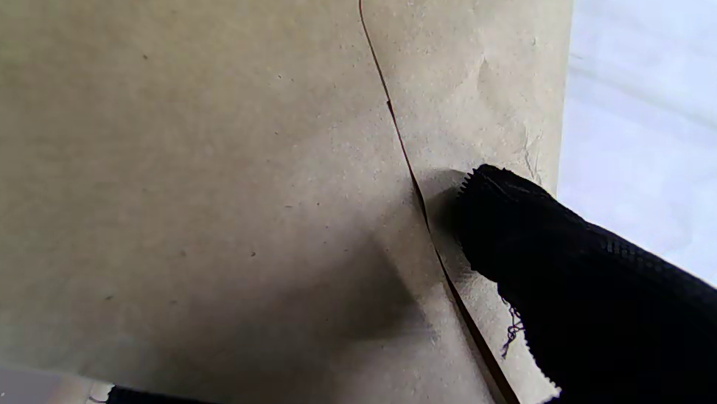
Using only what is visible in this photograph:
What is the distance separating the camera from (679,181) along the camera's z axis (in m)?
0.56

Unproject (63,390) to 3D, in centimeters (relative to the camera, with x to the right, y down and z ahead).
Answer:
(-30.9, 19.9, 44.6)

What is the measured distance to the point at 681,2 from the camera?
0.68 metres

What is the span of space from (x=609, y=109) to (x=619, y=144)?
0.196 ft

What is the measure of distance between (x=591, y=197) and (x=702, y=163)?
0.666 feet

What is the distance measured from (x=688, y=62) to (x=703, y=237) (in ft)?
1.01

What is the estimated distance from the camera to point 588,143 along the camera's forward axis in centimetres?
57.2

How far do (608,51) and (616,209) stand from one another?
27.2 centimetres

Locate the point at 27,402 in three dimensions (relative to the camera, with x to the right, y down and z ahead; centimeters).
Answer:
(-30.2, 18.4, 38.9)

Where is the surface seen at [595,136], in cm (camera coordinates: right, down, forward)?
(35.5, -9.8, 57.5)

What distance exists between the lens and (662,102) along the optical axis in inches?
23.59

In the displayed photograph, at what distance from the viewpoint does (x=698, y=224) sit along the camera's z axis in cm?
54.2

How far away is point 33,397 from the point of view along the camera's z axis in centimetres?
39.4

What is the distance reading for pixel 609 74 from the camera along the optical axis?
0.61m

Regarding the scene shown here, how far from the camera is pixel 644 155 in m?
0.57

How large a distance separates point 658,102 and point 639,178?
0.14m

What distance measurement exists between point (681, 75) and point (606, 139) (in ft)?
0.67

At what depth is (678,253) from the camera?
1.739 feet
